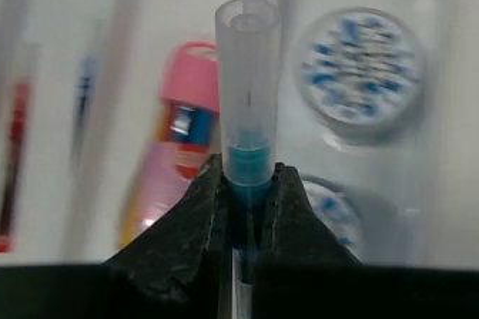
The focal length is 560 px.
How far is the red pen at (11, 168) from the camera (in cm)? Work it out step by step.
True span: about 13.8 cm
Edges: (1, 253), (27, 46)
Span in the image = sqrt((27 - 1)^2 + (253 - 46)^2) = 209 px
Depth = focal length * true span / span in the image = 560 * 13.8 / 209 = 37.0 cm
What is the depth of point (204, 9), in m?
0.372
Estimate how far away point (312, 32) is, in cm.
29.1
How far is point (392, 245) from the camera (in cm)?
33.2
